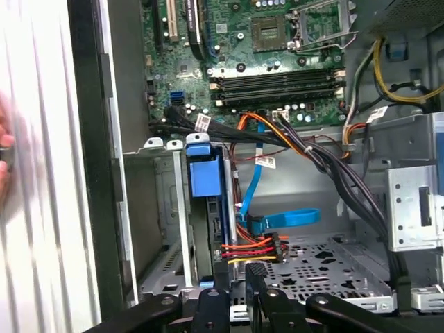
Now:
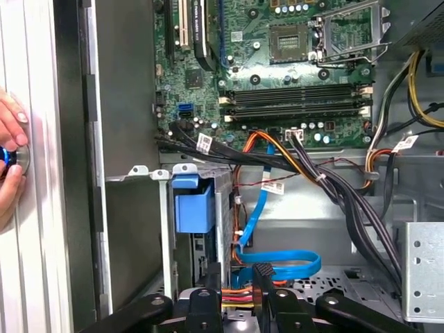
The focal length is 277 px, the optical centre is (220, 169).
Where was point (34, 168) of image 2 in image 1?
[19, 164]
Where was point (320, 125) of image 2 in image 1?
[302, 106]
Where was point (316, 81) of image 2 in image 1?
[296, 67]
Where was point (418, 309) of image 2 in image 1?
[402, 241]
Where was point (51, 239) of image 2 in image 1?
[41, 236]
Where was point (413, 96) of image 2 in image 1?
[378, 77]
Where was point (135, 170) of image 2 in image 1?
[150, 142]
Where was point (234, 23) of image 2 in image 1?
[218, 15]
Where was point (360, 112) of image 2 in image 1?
[336, 92]
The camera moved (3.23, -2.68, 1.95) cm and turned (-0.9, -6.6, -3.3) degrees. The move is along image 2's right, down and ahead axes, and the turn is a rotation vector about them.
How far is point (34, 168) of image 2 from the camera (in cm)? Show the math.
In image 1: (19, 164)
Lens distortion: small
Corrected for the turn = (19, 164) rotated by (0.9, 6.6, 3.3) degrees = (65, 150)
Parallax in x = 65 - 34 = 31 px
Pixels from centre = 65 - 220 = -155 px
Depth = (focal length * move right - pixels from centre * move ahead) / parallax = (277 * 3.23 - (-155) * 1.95) / 31 = (894.71 - (-302.25)) / 31 = 1196.96 / 31 = 38.6 cm
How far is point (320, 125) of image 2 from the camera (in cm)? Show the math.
In image 1: (302, 106)
Lens distortion: small
Corrected for the turn = (302, 106) rotated by (0.9, 6.6, 3.3) degrees = (342, 105)
Parallax in x = 342 - 320 = 22 px
Pixels from centre = 342 - 220 = 122 px
Depth = (focal length * move right - pixels from centre * move ahead) / parallax = (277 * 3.23 - 122 * 1.95) / 22 = (894.71 - 237.9) / 22 = 656.81 / 22 = 29.9 cm
